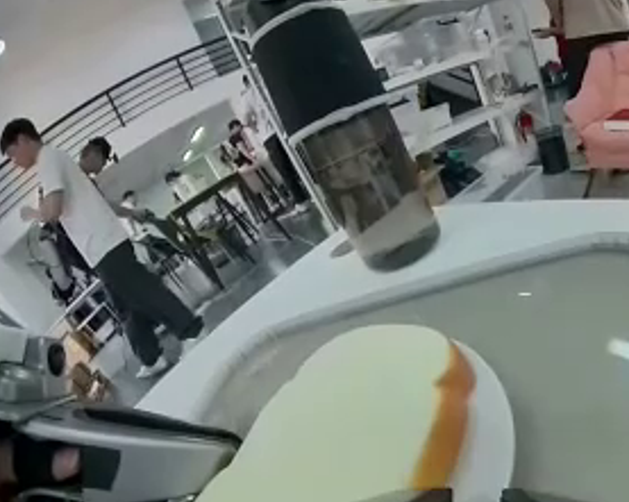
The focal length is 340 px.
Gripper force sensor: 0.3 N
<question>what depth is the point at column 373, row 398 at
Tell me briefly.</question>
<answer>5.1 in or so.</answer>
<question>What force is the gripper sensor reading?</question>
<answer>0.3 N</answer>
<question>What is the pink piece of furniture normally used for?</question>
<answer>Sitting on</answer>
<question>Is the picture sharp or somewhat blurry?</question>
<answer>Somewhat blurry</answer>
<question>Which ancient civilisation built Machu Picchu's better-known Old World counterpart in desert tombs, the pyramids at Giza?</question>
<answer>The ancient Egyptians built the pyramids at Giza.</answer>
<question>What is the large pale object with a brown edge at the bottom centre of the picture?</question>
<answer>A slice of bread</answer>
